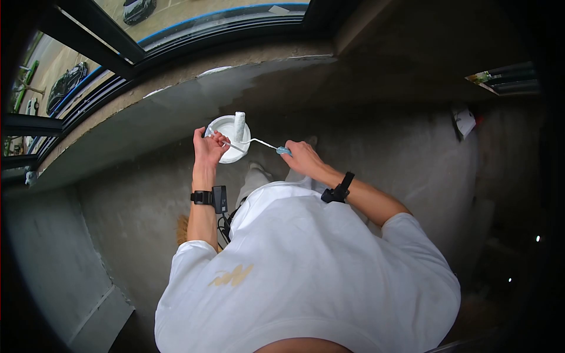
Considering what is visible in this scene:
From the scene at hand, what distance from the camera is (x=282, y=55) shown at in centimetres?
49.7

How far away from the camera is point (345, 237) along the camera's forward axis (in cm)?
26.3

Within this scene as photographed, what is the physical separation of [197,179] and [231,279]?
30.4 cm

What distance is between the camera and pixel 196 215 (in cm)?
42.4

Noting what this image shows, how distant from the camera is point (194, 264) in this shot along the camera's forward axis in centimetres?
31.4

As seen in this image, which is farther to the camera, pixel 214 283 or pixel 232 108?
pixel 232 108

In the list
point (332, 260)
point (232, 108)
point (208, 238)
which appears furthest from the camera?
point (232, 108)

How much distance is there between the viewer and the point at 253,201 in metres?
0.50

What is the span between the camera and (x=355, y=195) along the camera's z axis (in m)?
0.41

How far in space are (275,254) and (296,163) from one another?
0.925ft

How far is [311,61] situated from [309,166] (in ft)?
1.25

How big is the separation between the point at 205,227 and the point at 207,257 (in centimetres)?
8.8

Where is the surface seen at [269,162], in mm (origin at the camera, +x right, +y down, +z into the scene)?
(-71, -60, 1702)

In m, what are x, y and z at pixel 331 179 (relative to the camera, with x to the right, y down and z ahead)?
(0.139, 0.028, 0.445)

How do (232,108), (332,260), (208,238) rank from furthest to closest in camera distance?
1. (232,108)
2. (208,238)
3. (332,260)

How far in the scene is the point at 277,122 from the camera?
1376 mm

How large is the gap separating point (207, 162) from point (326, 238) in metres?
0.36

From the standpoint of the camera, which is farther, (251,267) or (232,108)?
(232,108)

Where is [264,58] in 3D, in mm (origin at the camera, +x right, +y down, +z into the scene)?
(-40, -345, 490)

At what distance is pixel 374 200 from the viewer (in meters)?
0.39

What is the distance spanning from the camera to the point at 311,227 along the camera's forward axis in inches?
11.95

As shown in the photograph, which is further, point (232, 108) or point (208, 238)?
point (232, 108)

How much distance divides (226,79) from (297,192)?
450 millimetres
